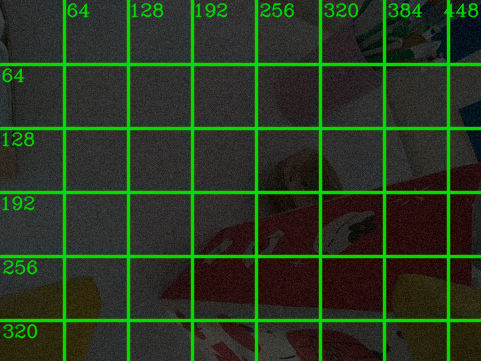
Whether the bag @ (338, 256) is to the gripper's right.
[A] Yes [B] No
[A]

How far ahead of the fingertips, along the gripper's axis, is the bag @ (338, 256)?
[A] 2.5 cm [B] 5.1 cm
[B]

